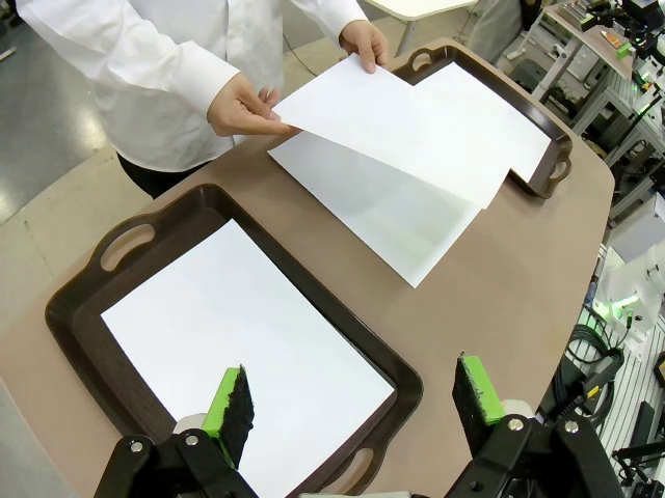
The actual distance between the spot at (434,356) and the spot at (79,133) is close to 185 cm.
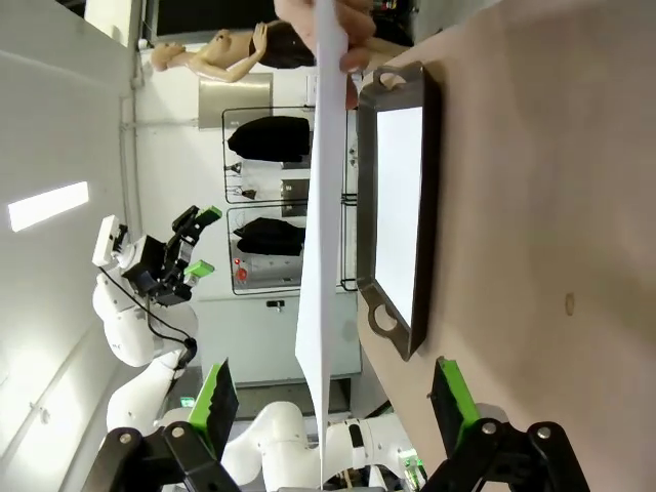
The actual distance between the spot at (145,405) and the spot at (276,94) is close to 366 cm.
